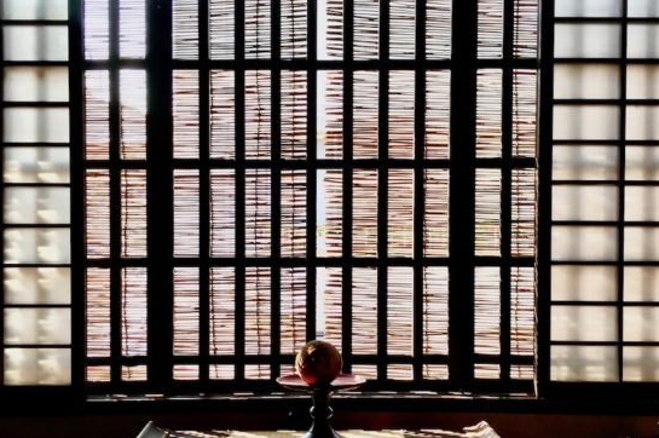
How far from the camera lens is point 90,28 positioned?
172 inches

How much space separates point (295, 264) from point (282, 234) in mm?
177

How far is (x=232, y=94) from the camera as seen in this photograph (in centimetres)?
440

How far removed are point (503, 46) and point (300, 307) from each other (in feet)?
5.76

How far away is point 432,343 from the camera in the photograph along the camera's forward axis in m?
4.40

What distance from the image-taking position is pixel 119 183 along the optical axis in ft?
14.2

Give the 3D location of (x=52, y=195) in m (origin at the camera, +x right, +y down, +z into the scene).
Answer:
(-1.44, -0.12, 4.28)

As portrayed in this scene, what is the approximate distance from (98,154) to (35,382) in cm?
125

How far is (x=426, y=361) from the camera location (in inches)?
173

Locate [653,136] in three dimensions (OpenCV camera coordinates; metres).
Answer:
(1.68, -0.43, 4.33)

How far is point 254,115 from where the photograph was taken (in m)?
4.41

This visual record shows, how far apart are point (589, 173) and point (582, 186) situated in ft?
0.26

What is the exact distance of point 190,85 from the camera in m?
4.40

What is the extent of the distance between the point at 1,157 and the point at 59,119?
0.36m

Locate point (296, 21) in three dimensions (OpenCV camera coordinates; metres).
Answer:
(-0.18, -1.04, 4.43)

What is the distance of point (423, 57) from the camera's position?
4.42 metres

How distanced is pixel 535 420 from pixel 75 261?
254 centimetres

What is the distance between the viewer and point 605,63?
14.2ft
